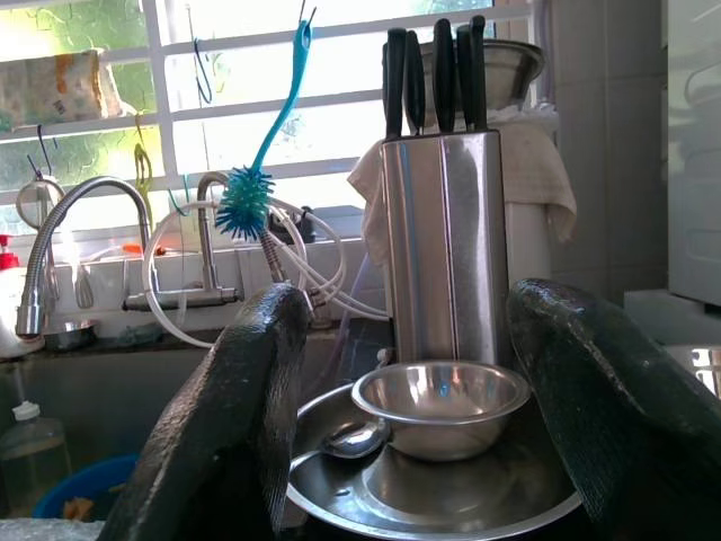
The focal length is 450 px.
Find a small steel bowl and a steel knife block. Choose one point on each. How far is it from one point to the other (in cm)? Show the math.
Small steel bowl: pixel (469, 408), depth ≈ 32.2 cm
Steel knife block: pixel (442, 179), depth ≈ 38.7 cm
Gap across the image ≈ 17.6 cm
Depth gap = 38.7 - 32.2 = 6.5 cm
Straight-line distance = √(gap across the image² + depth gap²) = √(17.6² + 6.5²) = 18.8 cm
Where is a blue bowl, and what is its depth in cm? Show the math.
Location: (83, 479)
Opposite edges: (78, 472), (92, 500)
Size in the image = √((92 - 78)² + (500 - 472)²) = 31 px
True size ≈ 4.5 cm
Distance = focal length × true size / size in the image = 450 × 4.5 / 31 = 65.3 cm
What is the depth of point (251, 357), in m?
0.067
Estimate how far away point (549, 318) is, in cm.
8.1
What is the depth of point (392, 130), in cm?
43.6
